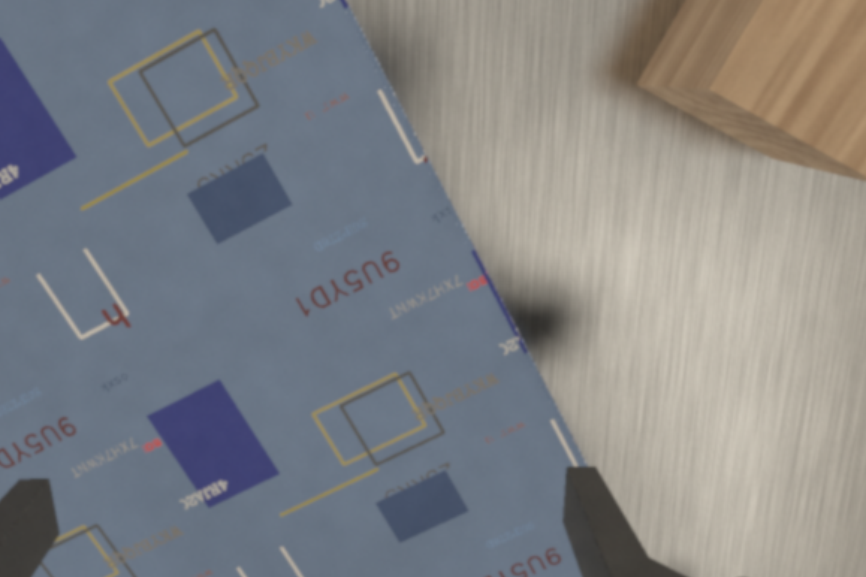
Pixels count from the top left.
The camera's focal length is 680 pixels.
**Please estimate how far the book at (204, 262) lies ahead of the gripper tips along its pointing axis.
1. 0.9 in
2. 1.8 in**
1

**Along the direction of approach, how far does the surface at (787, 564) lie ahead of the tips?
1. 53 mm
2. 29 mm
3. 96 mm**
2

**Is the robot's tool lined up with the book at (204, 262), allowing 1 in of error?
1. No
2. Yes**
1

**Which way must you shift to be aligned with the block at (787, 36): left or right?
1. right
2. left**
1

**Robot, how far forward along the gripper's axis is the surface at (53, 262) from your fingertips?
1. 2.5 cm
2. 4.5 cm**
1

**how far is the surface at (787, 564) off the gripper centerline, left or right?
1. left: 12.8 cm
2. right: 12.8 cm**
2

